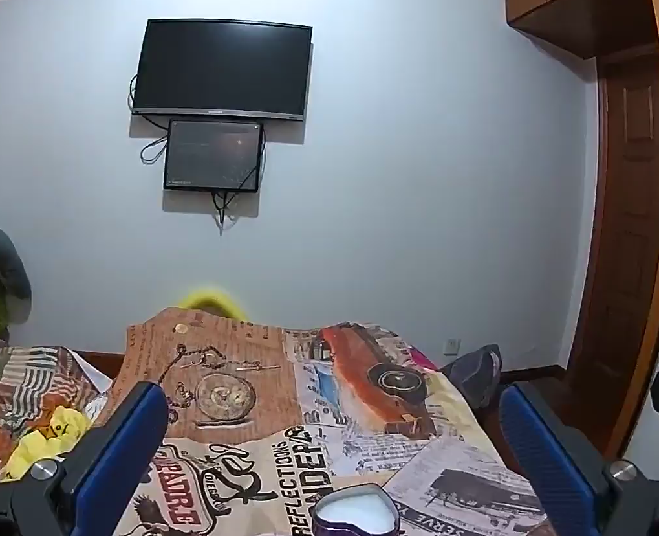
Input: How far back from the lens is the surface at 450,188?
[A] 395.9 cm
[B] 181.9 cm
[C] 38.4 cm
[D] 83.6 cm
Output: B
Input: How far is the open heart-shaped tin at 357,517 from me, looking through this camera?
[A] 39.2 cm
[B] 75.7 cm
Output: A
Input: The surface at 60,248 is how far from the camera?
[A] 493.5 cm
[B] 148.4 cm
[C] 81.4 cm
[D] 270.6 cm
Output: B
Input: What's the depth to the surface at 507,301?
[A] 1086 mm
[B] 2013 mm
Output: B
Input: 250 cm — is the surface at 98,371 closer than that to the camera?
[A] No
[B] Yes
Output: B
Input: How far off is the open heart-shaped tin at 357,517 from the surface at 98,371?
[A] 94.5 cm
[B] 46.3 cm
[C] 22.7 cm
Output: A
